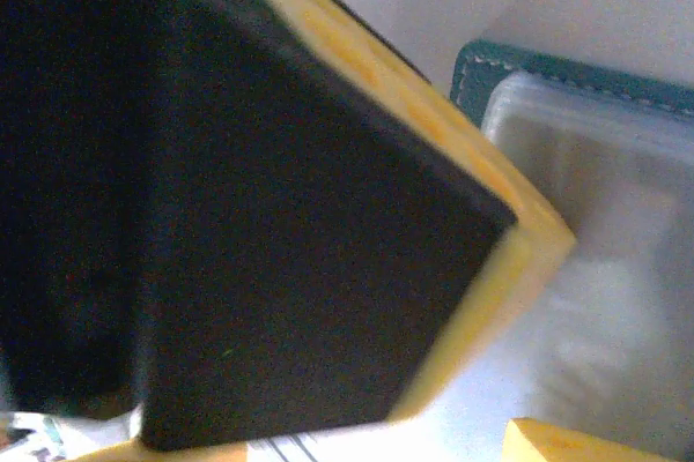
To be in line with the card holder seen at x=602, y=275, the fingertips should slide 1.5 inches to the right.
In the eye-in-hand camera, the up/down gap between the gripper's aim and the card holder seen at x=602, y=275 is 1.5 inches up.
